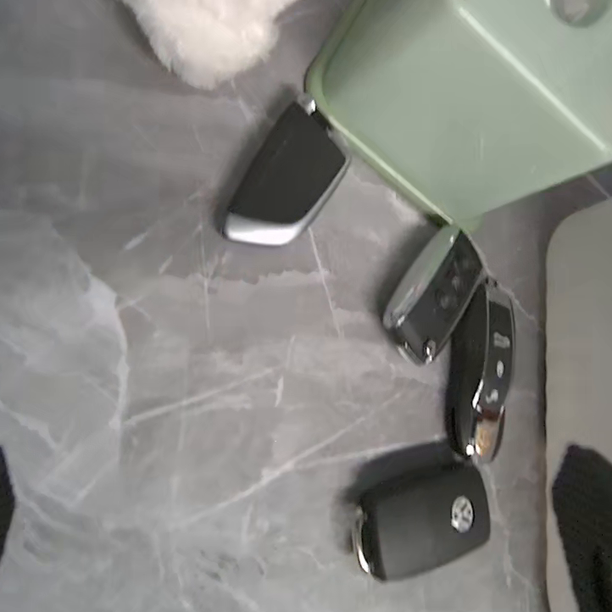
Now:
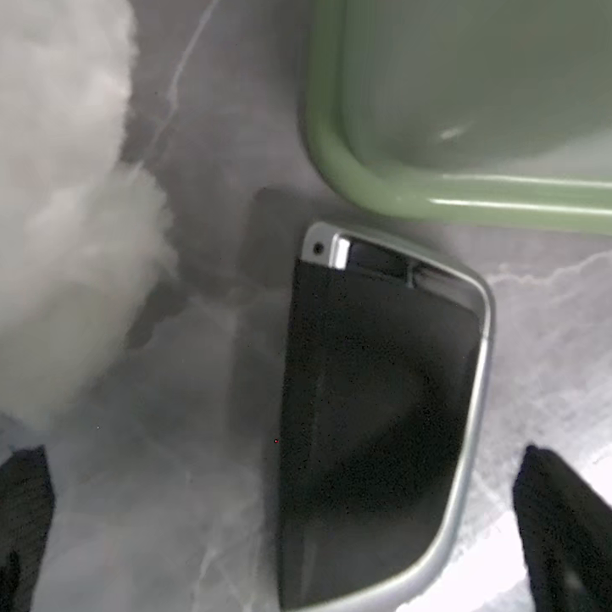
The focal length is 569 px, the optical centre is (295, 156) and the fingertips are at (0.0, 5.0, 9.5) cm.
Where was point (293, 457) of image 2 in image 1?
[259, 165]
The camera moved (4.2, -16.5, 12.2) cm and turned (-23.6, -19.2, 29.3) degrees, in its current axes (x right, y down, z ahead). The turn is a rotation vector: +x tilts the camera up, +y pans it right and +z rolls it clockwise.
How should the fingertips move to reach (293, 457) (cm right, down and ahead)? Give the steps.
In image 1: (259, 165)
Lens distortion: small
Corrected for the turn = (259, 165) rotated by (23.6, 19.2, -29.3) degrees = (398, -111)
Parallax in y = -111 - 457 = -568 px
Pixels from centre = -111 - 156 = -267 px
Depth = (focal length × move down - pixels from centre × move ahead) / parallax = (569 × (-16.5) - (-267) × 12.2) / (-568) = (-9388.5 - (-3257.4)) / (-568) = -6131.1 / (-568) = 10.8 cm
Right of the camera ≈ 0.0 cm
Down from the camera ≈ 5.4 cm
From the fingertips = (right, down, depth) - fingertips = (0.0, 5.4, 10.8) - (0.0, 5.0, 9.5) = (0.0, 0.4, 1.3) cm
If I closed now, would that point be between the fingertips? maybe
